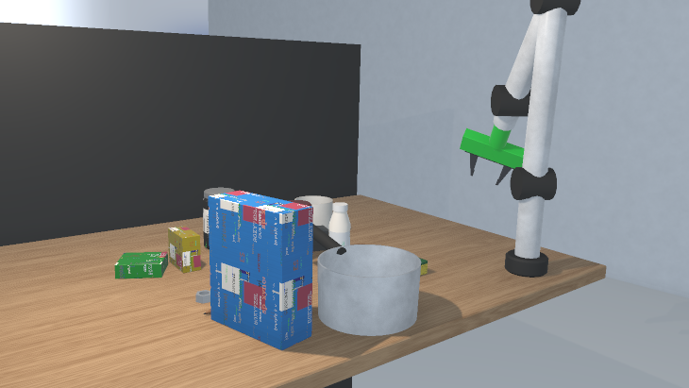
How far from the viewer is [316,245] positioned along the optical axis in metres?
1.311

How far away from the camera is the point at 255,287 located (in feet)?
2.859

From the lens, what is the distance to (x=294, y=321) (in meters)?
0.866

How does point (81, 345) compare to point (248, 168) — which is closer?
point (81, 345)

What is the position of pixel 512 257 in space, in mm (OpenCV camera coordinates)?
(343, 129, 1185)

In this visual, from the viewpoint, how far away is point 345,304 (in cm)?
90.2

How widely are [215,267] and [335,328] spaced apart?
0.210 meters

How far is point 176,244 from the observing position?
118.0 cm

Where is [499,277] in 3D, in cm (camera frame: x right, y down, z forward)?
(31.2, 16.7, 117.0)

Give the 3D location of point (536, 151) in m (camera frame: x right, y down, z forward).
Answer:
(0.374, -0.082, 1.128)

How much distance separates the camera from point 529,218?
1163 millimetres

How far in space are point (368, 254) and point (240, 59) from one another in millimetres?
798

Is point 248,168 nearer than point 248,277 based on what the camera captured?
No

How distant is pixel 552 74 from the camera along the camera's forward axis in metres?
1.084

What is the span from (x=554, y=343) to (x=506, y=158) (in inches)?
59.64

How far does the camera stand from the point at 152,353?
0.843 metres

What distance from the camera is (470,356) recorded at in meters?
2.432

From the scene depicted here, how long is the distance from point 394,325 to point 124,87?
3.032ft

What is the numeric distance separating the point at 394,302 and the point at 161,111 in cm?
88.7

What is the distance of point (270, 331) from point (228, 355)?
6.6cm
